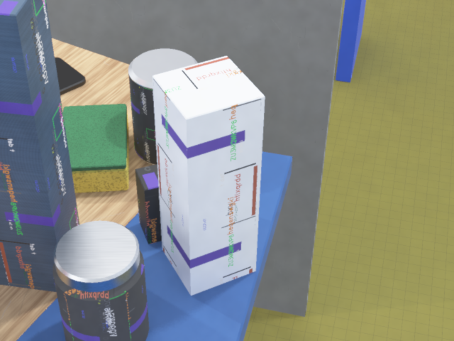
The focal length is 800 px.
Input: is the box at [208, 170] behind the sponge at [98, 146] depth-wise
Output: No
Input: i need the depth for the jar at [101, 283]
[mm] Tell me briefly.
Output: 613 mm.
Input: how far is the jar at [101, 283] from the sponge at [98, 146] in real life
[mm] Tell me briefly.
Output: Roughly 260 mm.
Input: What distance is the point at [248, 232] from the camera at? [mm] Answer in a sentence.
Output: The camera is 723 mm from the point at [248, 232].
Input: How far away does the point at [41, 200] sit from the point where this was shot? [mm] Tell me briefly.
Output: Looks like 664 mm.
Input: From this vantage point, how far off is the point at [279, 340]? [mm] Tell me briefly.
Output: Maybe 1517 mm.
